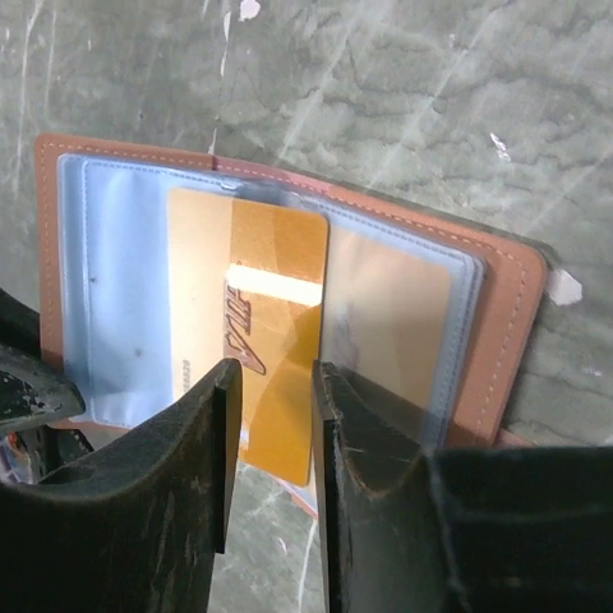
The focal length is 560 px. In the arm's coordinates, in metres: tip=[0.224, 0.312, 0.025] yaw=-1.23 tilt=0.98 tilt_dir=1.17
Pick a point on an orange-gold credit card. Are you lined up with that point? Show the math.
Orange-gold credit card: at (252, 321)
Going straight down, the gripper lands at: (327, 356)
Error right in the picture ≈ -0.018 m
Error up in the picture ≈ 0.010 m
Picture right, in the arm's axes = (cos(yaw), sin(yaw)) = (cos(-1.23), sin(-1.23)) = (0.334, -0.942)
Picture up, in the arm's axes = (-sin(yaw), cos(yaw)) = (0.942, 0.334)
Move = error right × picture right + error up × picture up = -0.018 × (0.334, -0.942) + 0.010 × (0.942, 0.334) = (0.003, 0.020) m
New position = tip + move = (0.224, 0.312) + (0.003, 0.020) = (0.227, 0.332) m
Length of the move = √(0.003² + 0.020²) = 0.02022 m
Lined up (within 0.02 m)? 0.02022 ≥ 0.02, so no
